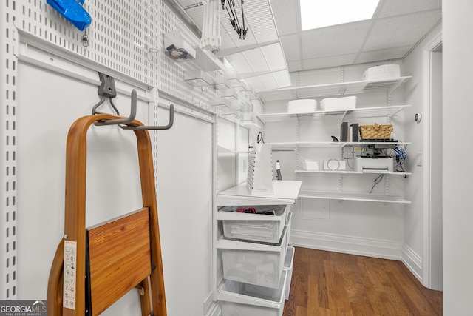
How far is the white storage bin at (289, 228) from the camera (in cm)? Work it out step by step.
Edge pixels: (290, 212), (287, 246)
True size ≈ 32.2 cm
Size in the image = √((290 - 287)² + (246 - 212)²) = 34 px
Focal length ≈ 210 px
Distance = focal length · true size / size in the image = 210 · 32.2 / 34 = 198.9 cm
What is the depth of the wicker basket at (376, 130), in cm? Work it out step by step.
Edge pixels: (359, 131), (392, 131)
True size ≈ 38.6 cm
Size in the image = 392 - 359 = 33 px
Distance = focal length · true size / size in the image = 210 · 38.6 / 33 = 245.6 cm
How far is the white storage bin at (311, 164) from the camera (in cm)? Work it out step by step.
Edge pixels: (302, 165), (318, 165)
True size ≈ 21.3 cm
Size in the image = 318 - 302 = 16 px
Distance = focal length · true size / size in the image = 210 · 21.3 / 16 = 279.6 cm
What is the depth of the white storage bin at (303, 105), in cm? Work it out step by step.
Edge pixels: (287, 107), (316, 105)
True size ≈ 38.8 cm
Size in the image = √((316 - 287)² + (107 - 105)²) = 29 px
Distance = focal length · true size / size in the image = 210 · 38.8 / 29 = 281.0 cm
